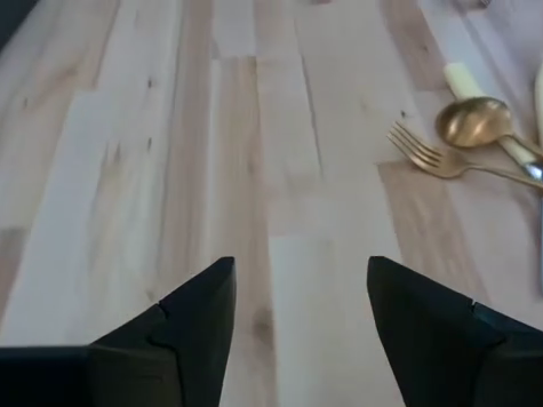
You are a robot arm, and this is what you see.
If the photo were rotated 90 degrees clockwise, which would be further right: the fork at (441, 161) or the pale handle at (460, 78)?
Answer: the pale handle
Which way should I slide the crop box to centre the pale handle at (460, 78), right or left?
Answer: right
If y coordinates were measured upward from the bottom edge of the photo, which of the fork at (441, 161) or the pale handle at (460, 78) would have the smaller y?
Answer: the fork
If the fork at (441, 161) gets towed away from the middle of the image, which side goes first, right or left?
Answer: right
